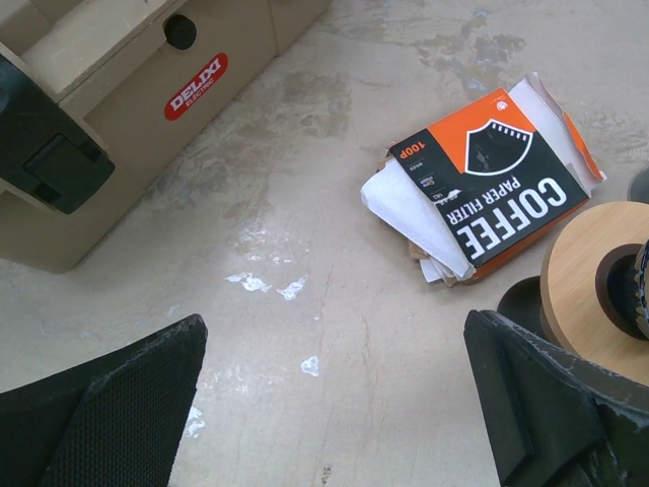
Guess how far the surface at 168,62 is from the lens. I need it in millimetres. 346 millimetres
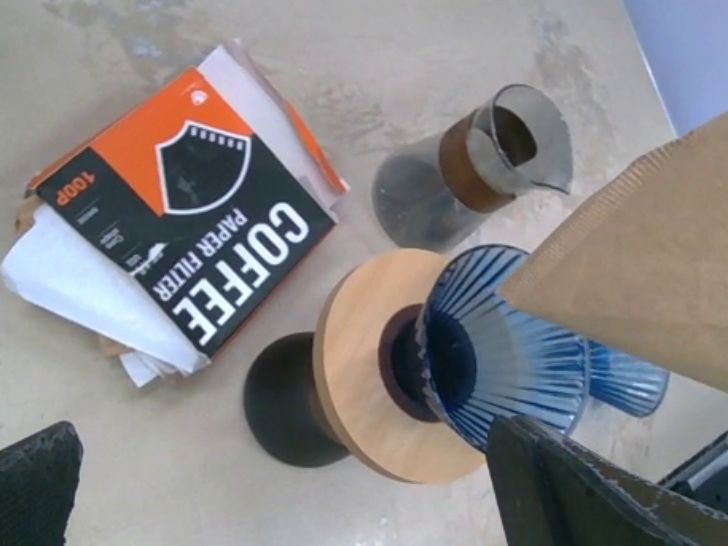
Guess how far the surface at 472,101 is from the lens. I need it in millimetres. 628 millimetres
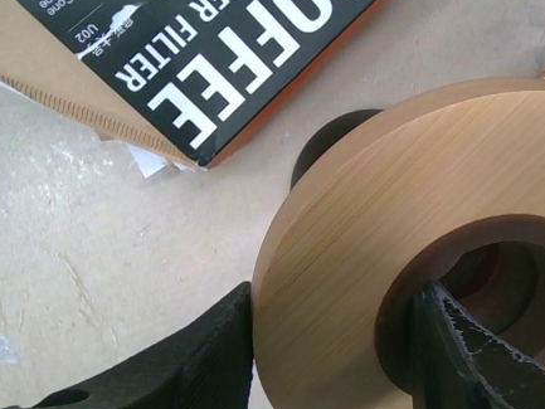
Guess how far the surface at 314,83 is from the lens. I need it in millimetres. 286 millimetres
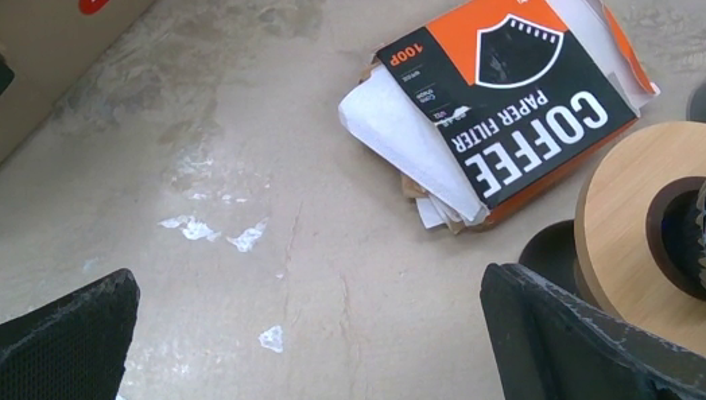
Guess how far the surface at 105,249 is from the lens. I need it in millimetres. 391 millimetres
